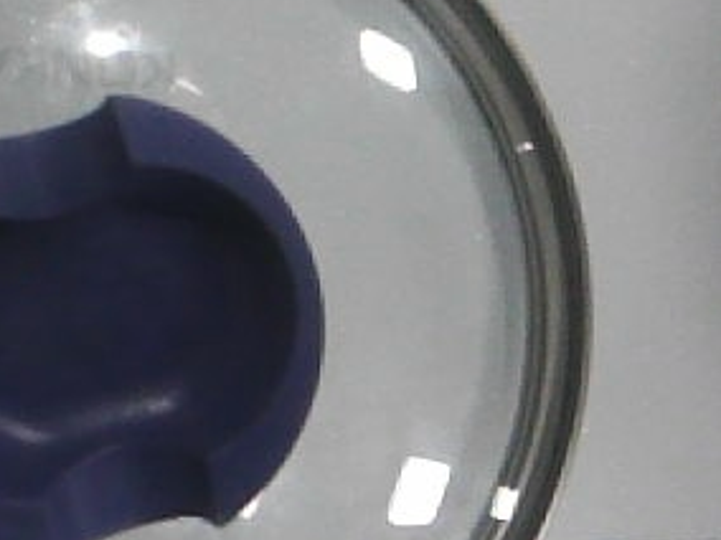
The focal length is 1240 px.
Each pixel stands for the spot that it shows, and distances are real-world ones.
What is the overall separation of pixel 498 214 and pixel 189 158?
3.30 inches

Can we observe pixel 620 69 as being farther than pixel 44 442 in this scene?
Yes

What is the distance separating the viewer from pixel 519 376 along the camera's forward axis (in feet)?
0.743

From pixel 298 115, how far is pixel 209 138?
6.1 cm

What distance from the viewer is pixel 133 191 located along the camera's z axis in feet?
0.519

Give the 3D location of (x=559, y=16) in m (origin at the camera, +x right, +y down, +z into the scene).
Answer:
(0.035, -0.045, 0.231)

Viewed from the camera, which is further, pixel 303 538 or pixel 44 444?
pixel 303 538

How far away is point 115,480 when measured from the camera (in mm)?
158

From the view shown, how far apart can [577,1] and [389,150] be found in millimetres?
43

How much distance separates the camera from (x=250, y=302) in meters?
0.163

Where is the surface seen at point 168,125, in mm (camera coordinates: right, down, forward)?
(-24, -18, 157)

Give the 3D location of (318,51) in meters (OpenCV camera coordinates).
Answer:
(-0.007, -0.038, 0.220)

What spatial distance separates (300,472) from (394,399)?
2.1 centimetres

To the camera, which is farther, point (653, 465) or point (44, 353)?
point (653, 465)

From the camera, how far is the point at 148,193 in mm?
158

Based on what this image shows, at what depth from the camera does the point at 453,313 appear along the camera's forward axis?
224mm

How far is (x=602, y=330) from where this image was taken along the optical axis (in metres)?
0.231

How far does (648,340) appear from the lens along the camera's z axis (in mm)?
233

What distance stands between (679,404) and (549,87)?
2.42 inches

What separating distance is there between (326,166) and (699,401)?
8.0cm

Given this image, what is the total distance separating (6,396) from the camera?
0.519ft
